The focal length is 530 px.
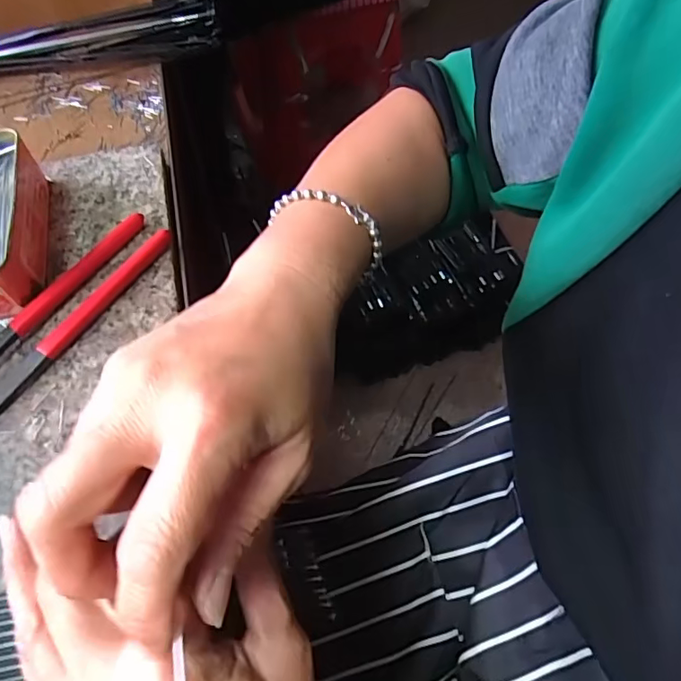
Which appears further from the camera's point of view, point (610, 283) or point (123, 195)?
point (123, 195)

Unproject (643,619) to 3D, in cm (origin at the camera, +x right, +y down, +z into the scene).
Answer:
(12.6, 11.5, 25.0)

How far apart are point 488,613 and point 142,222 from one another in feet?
1.112

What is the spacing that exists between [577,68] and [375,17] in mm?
929

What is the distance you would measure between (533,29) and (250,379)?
0.240 m

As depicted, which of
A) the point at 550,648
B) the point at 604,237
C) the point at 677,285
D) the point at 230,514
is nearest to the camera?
the point at 230,514

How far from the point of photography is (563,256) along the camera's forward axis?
0.273 meters

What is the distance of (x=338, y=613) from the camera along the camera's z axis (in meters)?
0.395

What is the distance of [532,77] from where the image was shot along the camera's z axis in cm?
25.4

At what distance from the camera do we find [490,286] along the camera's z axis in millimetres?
1022

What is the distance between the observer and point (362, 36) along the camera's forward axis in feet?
3.401

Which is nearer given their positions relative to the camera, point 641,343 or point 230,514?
point 230,514

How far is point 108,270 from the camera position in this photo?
1.090ft

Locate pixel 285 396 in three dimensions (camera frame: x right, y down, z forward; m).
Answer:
(-0.018, 0.017, 0.172)

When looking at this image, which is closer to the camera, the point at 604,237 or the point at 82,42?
the point at 604,237

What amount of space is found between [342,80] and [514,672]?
4.032 ft

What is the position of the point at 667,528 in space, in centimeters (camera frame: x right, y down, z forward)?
(12.8, 7.2, 23.1)

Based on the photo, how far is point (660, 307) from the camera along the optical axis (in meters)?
0.231

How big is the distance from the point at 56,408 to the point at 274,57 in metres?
0.952

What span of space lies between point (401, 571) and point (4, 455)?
27.2 centimetres

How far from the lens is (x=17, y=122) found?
0.414 metres

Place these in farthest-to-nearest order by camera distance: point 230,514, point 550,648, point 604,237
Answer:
1. point 550,648
2. point 604,237
3. point 230,514

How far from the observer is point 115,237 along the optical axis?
1.092 ft
